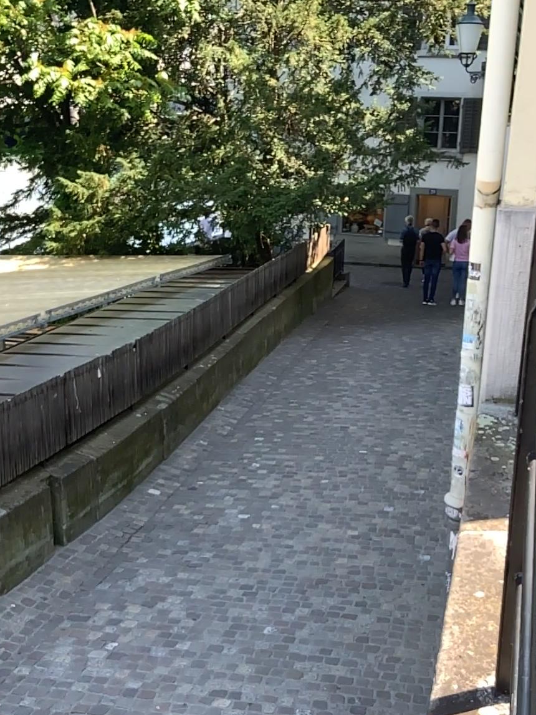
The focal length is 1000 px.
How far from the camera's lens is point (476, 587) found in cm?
247

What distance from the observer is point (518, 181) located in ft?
12.6

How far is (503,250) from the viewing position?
4.02m

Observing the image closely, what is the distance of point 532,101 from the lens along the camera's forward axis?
3.75 m

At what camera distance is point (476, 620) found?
2.40 metres
